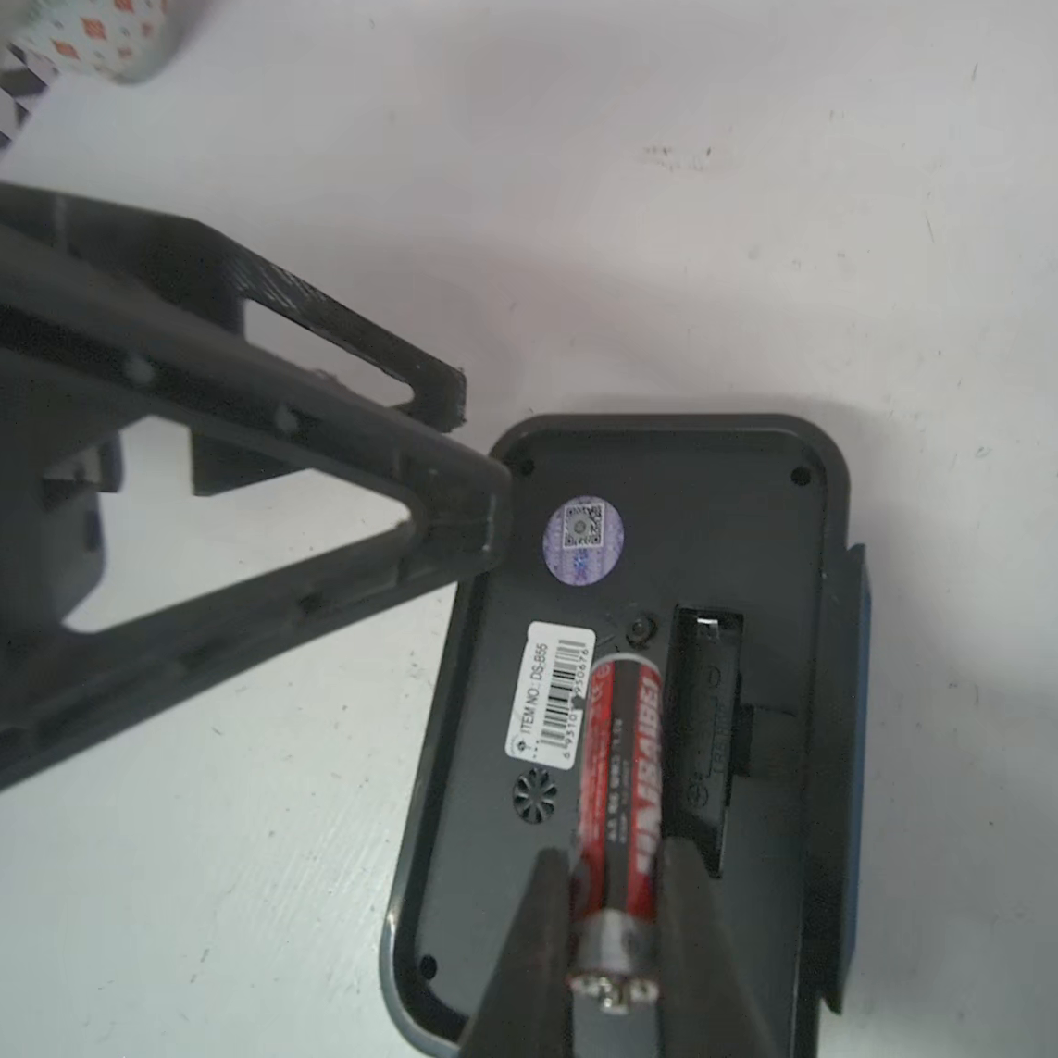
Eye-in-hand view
Query: Is the battery nearer to the camera than the white label near (559, 647), or the other way round?
A: the white label
B: the battery
Result: B
Query: The battery width, in centimetres?
Result: 1.2 cm.
